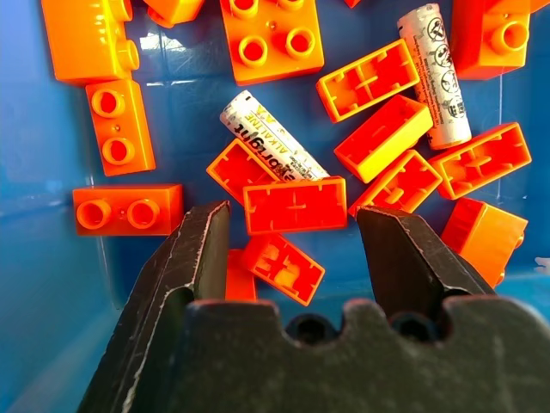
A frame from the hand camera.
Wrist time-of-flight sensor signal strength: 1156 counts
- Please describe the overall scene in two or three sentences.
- A dark gripper with two jaws is positioned over a blue surface that appears to be the inside of a container. Orange toy bricks are scattered across it in various orientations, with a few cylindrical batteries lying among them.
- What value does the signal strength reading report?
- 1156 counts
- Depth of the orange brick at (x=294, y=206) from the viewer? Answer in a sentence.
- That's 11.5 centimetres.
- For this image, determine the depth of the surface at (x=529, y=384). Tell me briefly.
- Looks like 4.8 centimetres.
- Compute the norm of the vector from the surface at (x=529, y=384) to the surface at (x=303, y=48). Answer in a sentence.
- My estimate is 11.0 centimetres.
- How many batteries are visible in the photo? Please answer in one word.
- Two
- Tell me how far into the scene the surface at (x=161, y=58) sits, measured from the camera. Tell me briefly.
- 12.5 centimetres, roughly.
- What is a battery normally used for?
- A battery is normally used to supply electrical power to portable devices.
